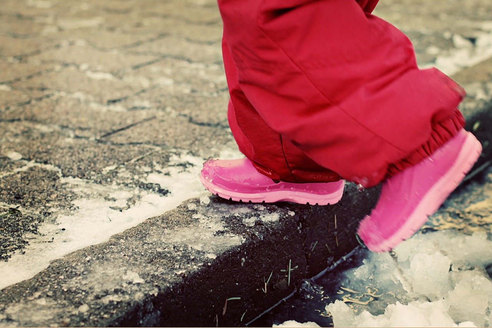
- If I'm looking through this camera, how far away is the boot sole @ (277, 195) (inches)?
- 34 in.
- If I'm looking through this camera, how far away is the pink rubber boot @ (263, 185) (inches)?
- 34 in.
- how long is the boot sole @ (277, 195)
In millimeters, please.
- 165 mm.
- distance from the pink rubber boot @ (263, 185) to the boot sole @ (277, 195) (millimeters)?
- 21 mm.
